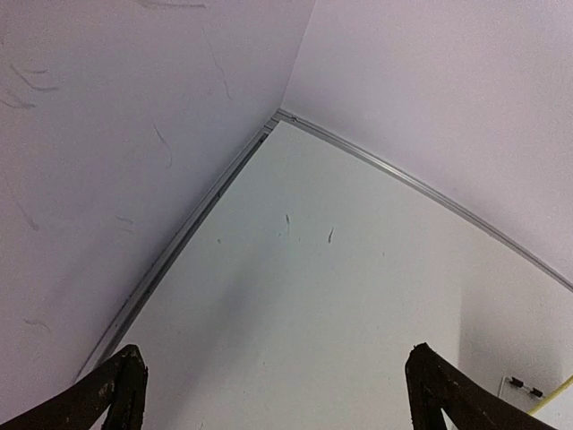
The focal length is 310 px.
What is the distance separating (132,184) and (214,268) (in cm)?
14.8

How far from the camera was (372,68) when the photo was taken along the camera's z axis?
47.4 cm

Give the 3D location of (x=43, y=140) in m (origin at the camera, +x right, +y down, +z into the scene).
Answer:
(-0.126, -0.037, 0.127)

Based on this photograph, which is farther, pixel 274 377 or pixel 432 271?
pixel 432 271

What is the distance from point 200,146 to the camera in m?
0.34

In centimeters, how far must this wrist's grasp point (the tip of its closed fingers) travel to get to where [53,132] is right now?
16.0

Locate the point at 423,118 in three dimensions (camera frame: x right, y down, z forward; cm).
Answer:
(26.4, -16.5, 49.6)

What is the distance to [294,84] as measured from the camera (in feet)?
1.83

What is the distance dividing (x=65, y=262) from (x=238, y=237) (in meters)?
0.22

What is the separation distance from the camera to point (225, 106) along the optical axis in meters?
0.35

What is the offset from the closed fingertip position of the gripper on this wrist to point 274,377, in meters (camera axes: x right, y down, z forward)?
(-0.005, 0.123, 0.192)

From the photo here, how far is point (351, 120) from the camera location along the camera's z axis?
56.4 cm

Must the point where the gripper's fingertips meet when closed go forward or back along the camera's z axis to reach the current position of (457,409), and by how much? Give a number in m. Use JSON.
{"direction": "back", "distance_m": 0.035}

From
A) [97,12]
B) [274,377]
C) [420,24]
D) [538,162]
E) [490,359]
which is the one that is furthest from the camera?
[538,162]

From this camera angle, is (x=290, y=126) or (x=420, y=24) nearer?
(x=420, y=24)

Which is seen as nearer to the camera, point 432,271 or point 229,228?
point 229,228

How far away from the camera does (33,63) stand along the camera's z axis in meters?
0.10

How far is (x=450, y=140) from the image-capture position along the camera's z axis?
0.50m

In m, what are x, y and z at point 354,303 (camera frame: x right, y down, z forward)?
(0.095, 0.117, 0.360)

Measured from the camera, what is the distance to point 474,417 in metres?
0.05

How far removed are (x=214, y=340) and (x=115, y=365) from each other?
9.45 inches

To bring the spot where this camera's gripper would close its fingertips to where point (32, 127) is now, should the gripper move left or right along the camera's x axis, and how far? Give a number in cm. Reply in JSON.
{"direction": "left", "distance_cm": 12.5}

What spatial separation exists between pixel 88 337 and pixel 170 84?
251 mm

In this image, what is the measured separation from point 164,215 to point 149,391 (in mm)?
188

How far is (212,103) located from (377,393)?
1.235 ft

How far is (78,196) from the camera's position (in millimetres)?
177

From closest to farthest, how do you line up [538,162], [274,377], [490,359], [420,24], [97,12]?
[97,12]
[274,377]
[490,359]
[420,24]
[538,162]
